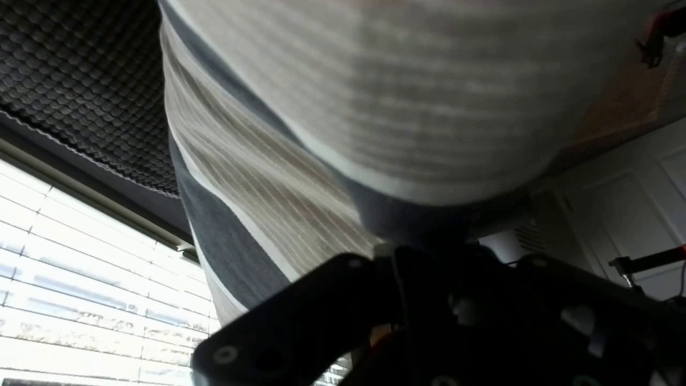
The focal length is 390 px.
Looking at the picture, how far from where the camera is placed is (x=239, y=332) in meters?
0.091

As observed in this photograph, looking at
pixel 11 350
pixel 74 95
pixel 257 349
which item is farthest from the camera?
pixel 11 350

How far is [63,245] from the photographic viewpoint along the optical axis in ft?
2.394

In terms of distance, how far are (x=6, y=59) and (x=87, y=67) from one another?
59mm

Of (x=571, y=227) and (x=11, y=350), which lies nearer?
(x=11, y=350)

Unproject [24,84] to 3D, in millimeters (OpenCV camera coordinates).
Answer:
(-296, -102, 363)

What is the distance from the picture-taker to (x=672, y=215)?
209.0 cm

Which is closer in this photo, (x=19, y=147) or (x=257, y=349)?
(x=257, y=349)

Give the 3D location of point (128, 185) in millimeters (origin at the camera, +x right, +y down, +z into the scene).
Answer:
(-453, -21, 819)

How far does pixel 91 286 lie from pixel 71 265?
59 mm

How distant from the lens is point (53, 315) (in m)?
0.685

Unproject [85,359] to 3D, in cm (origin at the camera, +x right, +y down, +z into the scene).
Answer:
(-47.6, 30.1, 71.9)

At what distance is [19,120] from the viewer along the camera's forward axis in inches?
15.60

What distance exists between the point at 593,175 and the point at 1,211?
8.781 feet

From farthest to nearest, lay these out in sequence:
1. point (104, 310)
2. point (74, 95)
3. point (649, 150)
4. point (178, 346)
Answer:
point (649, 150), point (178, 346), point (104, 310), point (74, 95)

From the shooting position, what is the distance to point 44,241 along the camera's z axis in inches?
27.45

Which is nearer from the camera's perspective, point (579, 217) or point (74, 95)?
point (74, 95)

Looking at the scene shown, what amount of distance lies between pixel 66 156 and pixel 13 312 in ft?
0.914

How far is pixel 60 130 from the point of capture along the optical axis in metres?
0.416

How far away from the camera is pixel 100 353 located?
751 mm

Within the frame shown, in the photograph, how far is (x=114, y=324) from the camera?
795 mm

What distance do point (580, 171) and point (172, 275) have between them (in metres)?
2.375

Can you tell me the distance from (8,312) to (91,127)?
1.372 feet
